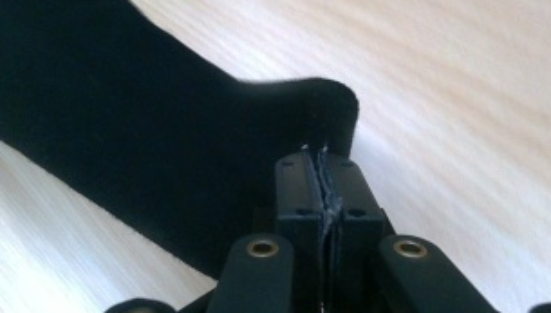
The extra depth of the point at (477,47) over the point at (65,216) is 34 mm.
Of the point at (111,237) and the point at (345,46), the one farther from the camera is the point at (345,46).
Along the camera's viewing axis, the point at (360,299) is 79 mm out.
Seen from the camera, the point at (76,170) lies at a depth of 169 mm.
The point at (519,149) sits 167 mm from the camera.
